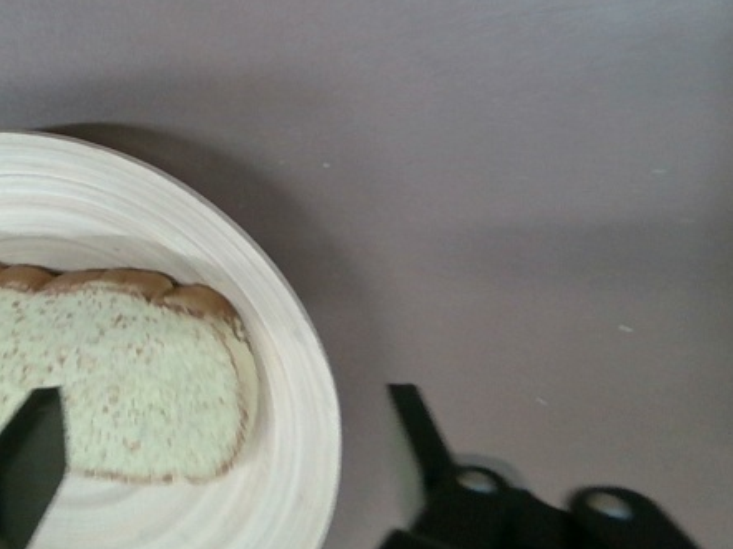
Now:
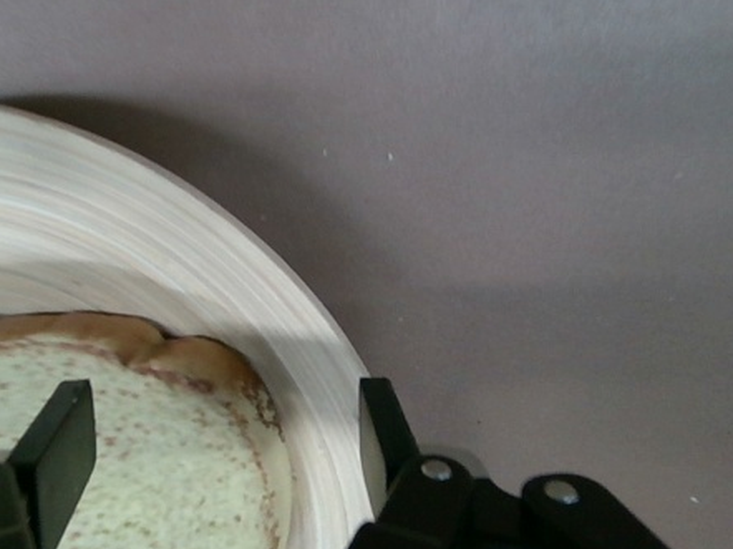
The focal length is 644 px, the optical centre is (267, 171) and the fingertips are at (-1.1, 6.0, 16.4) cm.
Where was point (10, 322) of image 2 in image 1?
[74, 275]
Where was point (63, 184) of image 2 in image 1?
[108, 186]
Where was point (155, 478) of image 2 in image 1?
[168, 375]
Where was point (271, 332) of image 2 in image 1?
[241, 280]
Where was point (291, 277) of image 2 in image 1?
[255, 249]
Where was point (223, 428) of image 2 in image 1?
[210, 340]
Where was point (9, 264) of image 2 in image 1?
[71, 237]
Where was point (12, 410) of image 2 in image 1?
[76, 331]
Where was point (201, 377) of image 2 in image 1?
[196, 308]
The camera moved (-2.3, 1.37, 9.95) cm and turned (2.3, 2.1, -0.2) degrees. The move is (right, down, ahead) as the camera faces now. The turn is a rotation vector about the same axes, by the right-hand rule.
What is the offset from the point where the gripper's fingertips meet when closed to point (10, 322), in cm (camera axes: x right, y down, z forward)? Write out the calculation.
In image 1: (74, 275)
Lens distortion: small
Corrected for the turn = (74, 275) rotated by (-2.3, -2.1, 0.2) degrees = (46, 302)
Shift in x = 46 - 10 = 36 px
Pixels from centre = 46 - 267 = -221 px
Depth = (focal length * move right - pixels from centre * move ahead) / shift = (644 * (-2.3) - (-221) * 9.95) / 36 = (-1481.2 - (-2198.95)) / 36 = 717.75 / 36 = 19.9 cm
Right of the camera = (x - centre x) * depth / focal length = (10 - 267) * 19.9 / 644 = -7.9 cm
Down from the camera = (y - centre y) * depth / focal length = (322 - 171) * 19.9 / 644 = 4.7 cm
Offset = (right, down, depth) - fingertips = (-7.9, 4.7, 19.9) - (-1.1, 6.0, 16.4) = (-6.8, -1.3, 3.5) cm
Would closing now pinch that exact spot? no
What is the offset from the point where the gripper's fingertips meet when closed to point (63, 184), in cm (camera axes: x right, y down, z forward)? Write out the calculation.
In image 1: (108, 186)
Lens distortion: small
Corrected for the turn = (108, 186) rotated by (-2.3, -2.1, 0.2) degrees = (82, 212)
Shift in y = 212 - 184 = 28 px
Pixels from centre = 212 - 171 = 41 px
Depth = (focal length * move down - pixels from centre * move ahead) / shift = (644 * 1.37 - 41 * 9.95) / 28 = (882.28 - 407.95) / 28 = 474.33 / 28 = 16.9 cm
Right of the camera = (x - centre x) * depth / focal length = (63 - 267) * 16.9 / 644 = -5.4 cm
Down from the camera = (y - centre y) * depth / focal length = (184 - 171) * 16.9 / 644 = 0.3 cm
Offset = (right, down, depth) - fingertips = (-5.4, 0.3, 16.9) - (-1.1, 6.0, 16.4) = (-4.3, -5.7, 0.5) cm
Would closing now pinch that exact spot? no
